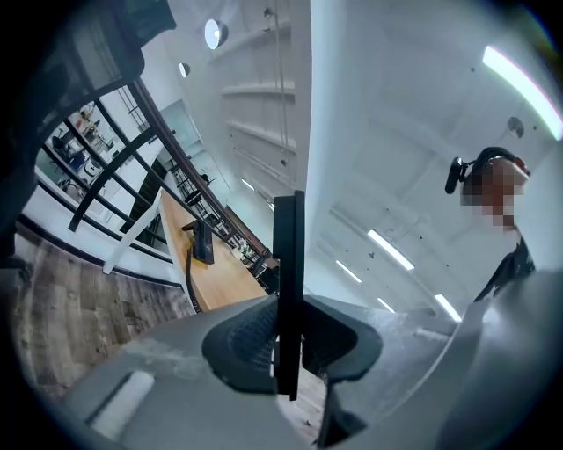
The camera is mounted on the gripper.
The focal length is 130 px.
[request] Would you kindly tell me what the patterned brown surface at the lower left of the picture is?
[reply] It is a floor with a wood-plank look.
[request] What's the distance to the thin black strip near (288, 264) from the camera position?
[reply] Approximately 0.10 m.
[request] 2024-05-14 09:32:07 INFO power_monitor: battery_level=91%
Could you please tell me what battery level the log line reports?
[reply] The log line reports a battery level of 91%.
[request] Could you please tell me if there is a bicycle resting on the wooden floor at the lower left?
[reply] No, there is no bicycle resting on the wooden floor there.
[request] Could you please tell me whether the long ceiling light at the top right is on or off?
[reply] The long ceiling light at the top right is on.
